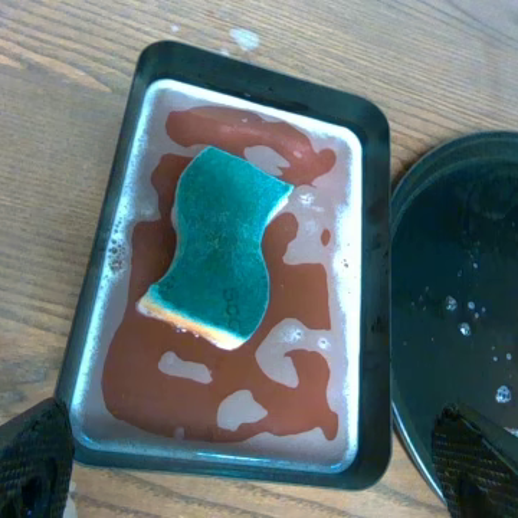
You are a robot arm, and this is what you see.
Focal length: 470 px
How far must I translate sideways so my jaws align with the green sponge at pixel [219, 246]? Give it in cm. 2.1 cm to the left
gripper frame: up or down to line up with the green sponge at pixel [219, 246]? down
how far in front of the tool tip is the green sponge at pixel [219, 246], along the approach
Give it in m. 0.191 m
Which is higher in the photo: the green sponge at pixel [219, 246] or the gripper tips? the green sponge at pixel [219, 246]
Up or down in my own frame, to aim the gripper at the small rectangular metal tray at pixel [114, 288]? down
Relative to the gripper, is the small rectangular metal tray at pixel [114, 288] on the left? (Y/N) Y
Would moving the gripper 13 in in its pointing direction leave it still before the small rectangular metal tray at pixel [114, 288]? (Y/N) N
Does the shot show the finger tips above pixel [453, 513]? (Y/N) Y
